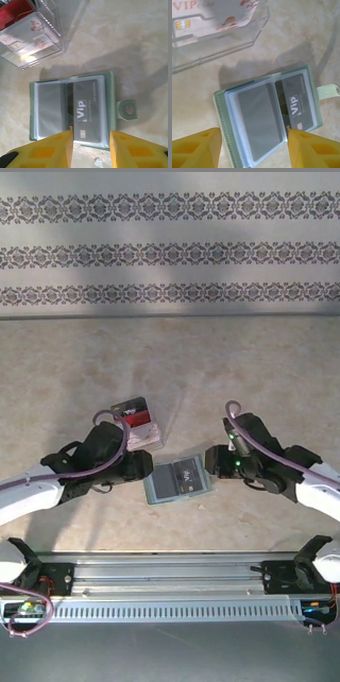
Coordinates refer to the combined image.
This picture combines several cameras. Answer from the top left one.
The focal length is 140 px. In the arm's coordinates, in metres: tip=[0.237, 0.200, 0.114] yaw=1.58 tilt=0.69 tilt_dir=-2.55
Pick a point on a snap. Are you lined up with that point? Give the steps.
Snap: at (127, 110)
Spot straight below the gripper: (123, 118)
Offset right in the image ≈ 0.014 m
Offset up in the image ≈ 0.015 m
Image right, in the arm's axes = (cos(yaw), sin(yaw)) = (cos(1.58), sin(1.58)) = (-0.009, 1.000)
Image up, in the arm's axes = (-sin(yaw), cos(yaw)) = (-1.000, -0.009)
Move = offset right × image right + offset up × image up = 0.014 × (-0.009, 1.000) + 0.015 × (-1.000, -0.009) = (-0.015, 0.014) m
Goal = tip + move = (0.237, 0.200) + (-0.015, 0.014) = (0.222, 0.214) m
Distance to move = √((-0.015)² + 0.014²) = 0.021 m
Lined up (within 0.02 m)? 0.021 ≥ 0.02, so no
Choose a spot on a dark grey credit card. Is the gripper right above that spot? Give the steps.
Dark grey credit card: at (87, 110)
Spot straight below the gripper: (123, 118)
Offset right in the image ≈ -0.048 m
Offset up in the image ≈ 0.011 m
Image right, in the arm's axes = (cos(yaw), sin(yaw)) = (cos(1.58), sin(1.58)) = (-0.009, 1.000)
Image up, in the arm's axes = (-sin(yaw), cos(yaw)) = (-1.000, -0.009)
Move = offset right × image right + offset up × image up = -0.048 × (-0.009, 1.000) + 0.011 × (-1.000, -0.009) = (-0.011, -0.048) m
Goal = tip + move = (0.237, 0.200) + (-0.011, -0.048) = (0.226, 0.152) m
Distance to move = √((-0.011)² + (-0.048)²) = 0.049 m
Lined up (within 0.02 m)? 0.049 ≥ 0.02, so no
